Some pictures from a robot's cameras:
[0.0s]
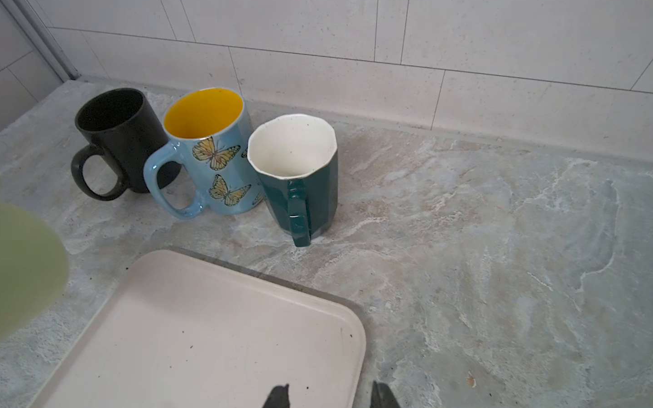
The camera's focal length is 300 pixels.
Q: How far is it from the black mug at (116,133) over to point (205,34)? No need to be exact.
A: The distance is about 24 cm.
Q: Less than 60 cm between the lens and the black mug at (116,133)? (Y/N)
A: Y
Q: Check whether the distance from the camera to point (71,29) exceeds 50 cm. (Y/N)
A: Y
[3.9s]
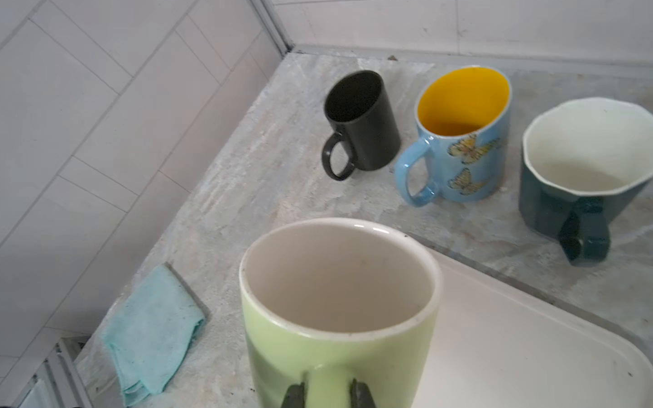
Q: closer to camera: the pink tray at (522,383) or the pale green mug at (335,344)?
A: Closer: the pale green mug
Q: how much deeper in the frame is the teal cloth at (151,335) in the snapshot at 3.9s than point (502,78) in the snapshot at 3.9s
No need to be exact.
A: Looks like 17 cm.
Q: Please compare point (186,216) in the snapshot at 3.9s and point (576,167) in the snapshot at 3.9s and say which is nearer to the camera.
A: Point (576,167) in the snapshot at 3.9s is closest.
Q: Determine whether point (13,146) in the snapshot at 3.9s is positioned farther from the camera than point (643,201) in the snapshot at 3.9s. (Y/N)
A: Y
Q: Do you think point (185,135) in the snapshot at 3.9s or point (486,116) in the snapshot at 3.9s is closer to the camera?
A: Point (486,116) in the snapshot at 3.9s, it seems.
